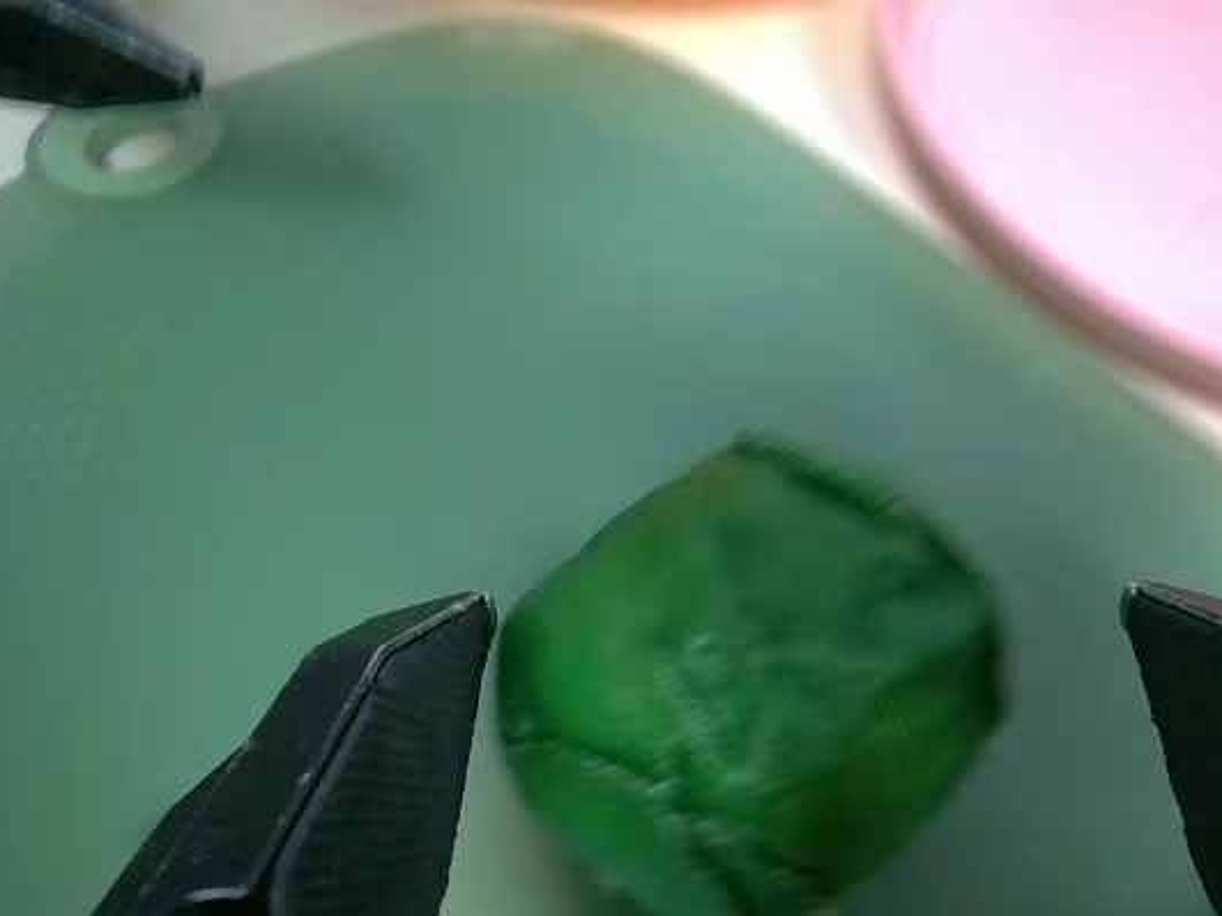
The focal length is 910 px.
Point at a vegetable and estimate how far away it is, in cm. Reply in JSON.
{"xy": [751, 677], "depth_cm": 9.1}
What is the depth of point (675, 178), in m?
0.203
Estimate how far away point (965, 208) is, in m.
0.203
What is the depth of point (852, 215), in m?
0.201
